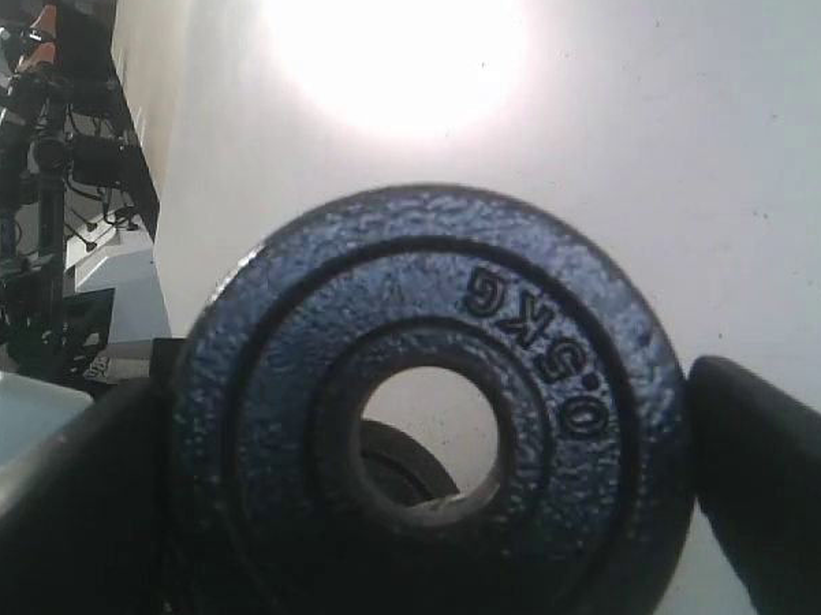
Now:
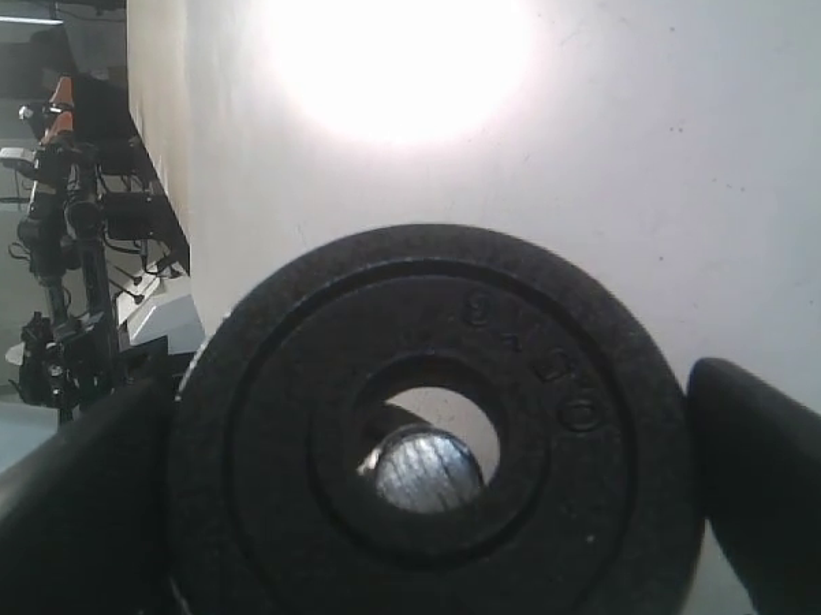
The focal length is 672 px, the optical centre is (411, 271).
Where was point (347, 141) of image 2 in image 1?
[371, 141]
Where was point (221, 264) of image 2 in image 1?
[198, 231]
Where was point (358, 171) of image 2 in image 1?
[379, 174]
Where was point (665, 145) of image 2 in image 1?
[740, 229]
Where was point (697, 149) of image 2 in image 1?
[775, 241]
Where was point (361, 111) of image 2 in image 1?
[393, 115]
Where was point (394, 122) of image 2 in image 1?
[430, 135]
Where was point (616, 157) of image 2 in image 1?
[682, 228]
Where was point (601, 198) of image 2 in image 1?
[658, 264]
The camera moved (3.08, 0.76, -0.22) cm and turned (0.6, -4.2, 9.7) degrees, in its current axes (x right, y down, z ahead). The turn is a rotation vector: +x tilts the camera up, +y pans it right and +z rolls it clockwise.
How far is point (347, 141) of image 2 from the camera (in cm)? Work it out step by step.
Same point in image 1: (371, 141)
Lens distortion: small
Without the rotation = (371, 141) rotated by (-0.6, 4.2, -9.7) degrees = (399, 153)
Shift in x = 399 - 347 = 52 px
Pixels from centre = 399 - 411 = -12 px
Depth = (focal length * move right - pixels from centre * move ahead) / shift = (672 * 3.08 - (-12) * (-0.22)) / 52 = (2069.76 - 2.64) / 52 = 2067.12 / 52 = 39.8 cm
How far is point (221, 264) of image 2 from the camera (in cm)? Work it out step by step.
Same point in image 1: (198, 231)
Lens distortion: small
Without the rotation = (198, 231) rotated by (-0.6, 4.2, -9.7) degrees = (248, 270)
Shift in x = 248 - 221 = 27 px
Pixels from centre = 248 - 411 = -163 px
Depth = (focal length * move right - pixels from centre * move ahead) / shift = (672 * 3.08 - (-163) * (-0.22)) / 27 = (2069.76 - 35.86) / 27 = 2033.9 / 27 = 75.3 cm
